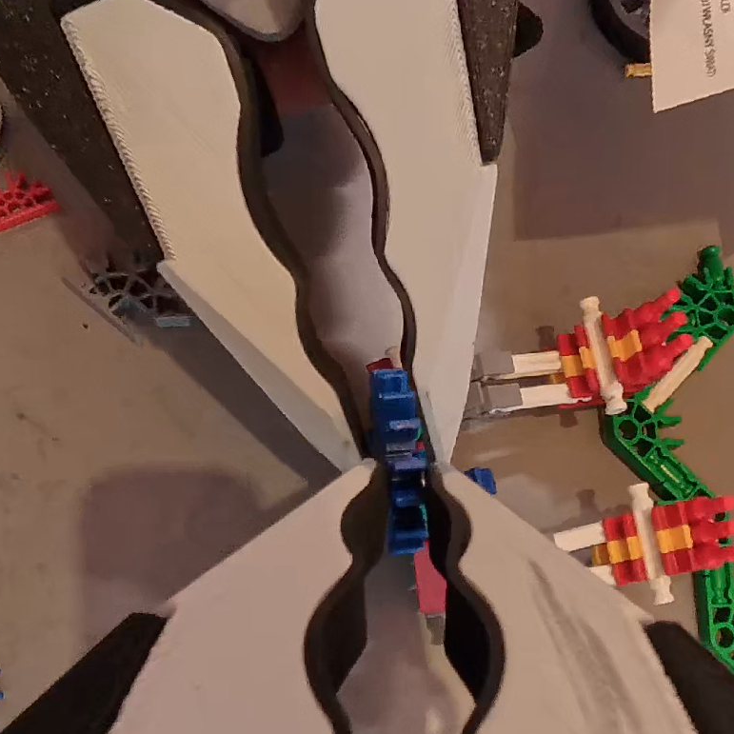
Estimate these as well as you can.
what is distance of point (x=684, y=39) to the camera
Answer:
18.7 centimetres.
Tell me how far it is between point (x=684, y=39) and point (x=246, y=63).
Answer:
9.7 centimetres.
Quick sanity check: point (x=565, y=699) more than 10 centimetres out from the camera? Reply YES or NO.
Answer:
NO.
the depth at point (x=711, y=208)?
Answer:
27.9 centimetres.
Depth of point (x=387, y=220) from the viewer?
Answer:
15.8 centimetres.
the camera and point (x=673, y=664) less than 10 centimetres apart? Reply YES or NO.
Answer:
YES.
